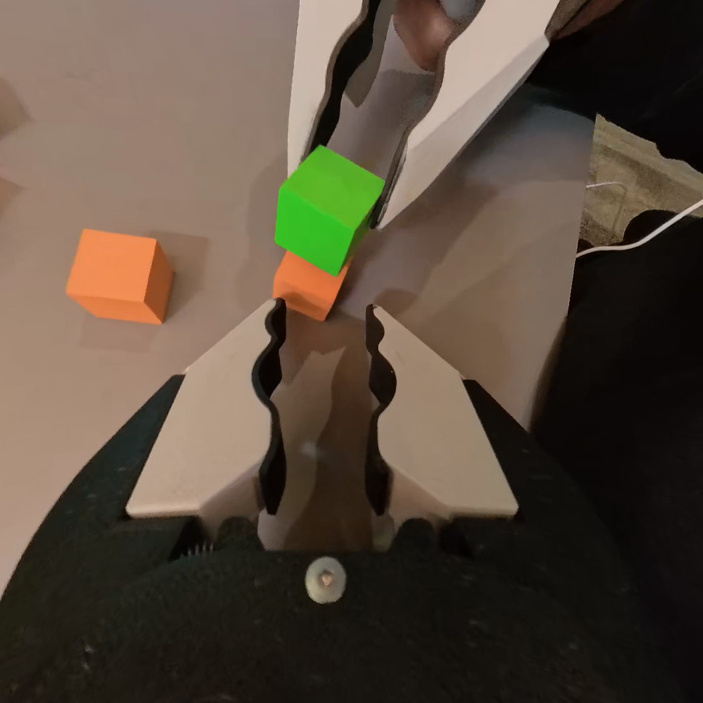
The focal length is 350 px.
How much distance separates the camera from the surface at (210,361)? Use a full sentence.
Judging by eye, the surface at (210,361) is 98 mm from the camera.
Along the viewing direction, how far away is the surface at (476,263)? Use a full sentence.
Along the camera's viewing axis, the surface at (476,263) is 192 mm out.
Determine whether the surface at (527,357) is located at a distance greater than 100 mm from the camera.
yes
